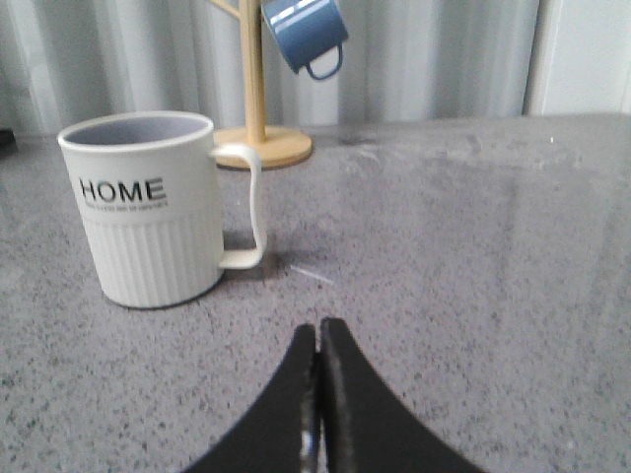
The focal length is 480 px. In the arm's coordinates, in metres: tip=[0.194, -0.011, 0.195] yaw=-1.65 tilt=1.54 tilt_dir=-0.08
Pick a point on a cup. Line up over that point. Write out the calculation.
Cup: pixel (308, 29)
Going straight down, the gripper lands: below the image
Gap right in the image ≈ 0.002 m
Gap up in the image ≈ 0.401 m
Image right, in the arm's axes = (cos(yaw), sin(yaw)) = (cos(-1.65), sin(-1.65)) = (-0.079, -0.997)
Image up, in the arm's axes = (-sin(yaw), cos(yaw)) = (0.997, -0.079)
Move = gap right × image right + gap up × image up = 0.002 × (-0.079, -0.997) + 0.401 × (0.997, -0.079) = (0.400, -0.034) m
Goal = tip + move = (0.194, -0.011) + (0.400, -0.034) = (0.594, -0.045) m
Length of the move = √(0.400² + (-0.034)²) = 0.401 m
Lined up to begin with (within 0.02 m)? 0.401 ≥ 0.02, so no
